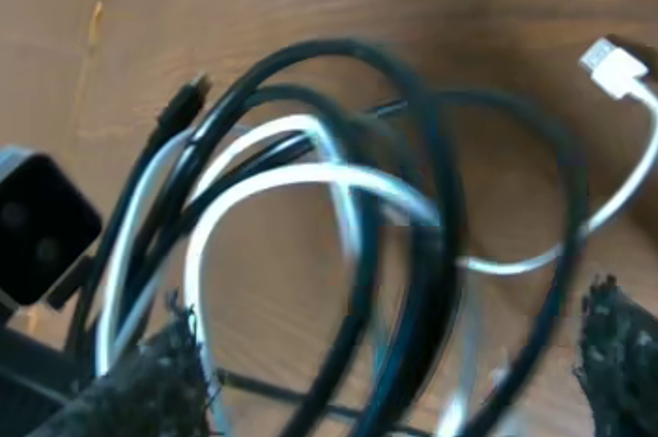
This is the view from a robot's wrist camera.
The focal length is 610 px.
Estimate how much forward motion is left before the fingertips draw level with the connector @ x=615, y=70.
13.9 centimetres or so.

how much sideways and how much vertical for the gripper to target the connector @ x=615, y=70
Translate 8.7 centimetres to the right and 0.4 centimetres up.

